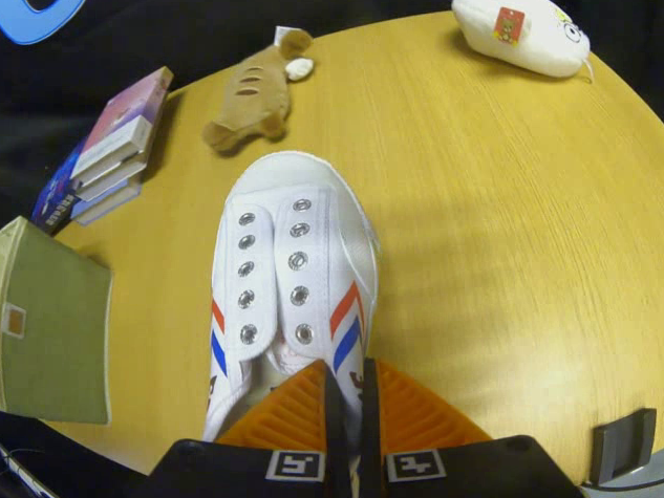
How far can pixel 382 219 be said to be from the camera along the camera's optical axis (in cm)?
31.7

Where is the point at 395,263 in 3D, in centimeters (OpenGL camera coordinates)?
(5.5, -1.5, -29.1)

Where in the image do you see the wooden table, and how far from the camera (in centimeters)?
(536, 254), 24.9 centimeters

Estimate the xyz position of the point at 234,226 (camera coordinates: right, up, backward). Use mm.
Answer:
(-49, 12, -169)

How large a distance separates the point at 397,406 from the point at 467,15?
0.446 meters

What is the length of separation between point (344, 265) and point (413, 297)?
0.464 feet

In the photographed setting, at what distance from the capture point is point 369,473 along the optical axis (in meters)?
0.072

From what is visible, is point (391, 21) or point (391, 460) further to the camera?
point (391, 21)

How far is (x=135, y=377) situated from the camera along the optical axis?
13.44 inches

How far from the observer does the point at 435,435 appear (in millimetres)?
86

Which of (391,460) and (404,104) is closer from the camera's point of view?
(391,460)

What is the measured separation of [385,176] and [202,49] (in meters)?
0.580

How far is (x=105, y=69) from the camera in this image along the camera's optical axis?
1.881 feet

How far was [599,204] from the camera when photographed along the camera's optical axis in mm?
241

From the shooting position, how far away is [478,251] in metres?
0.269

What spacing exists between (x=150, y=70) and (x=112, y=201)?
1.292ft

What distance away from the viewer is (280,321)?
0.476ft

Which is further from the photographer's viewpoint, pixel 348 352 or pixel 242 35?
pixel 242 35
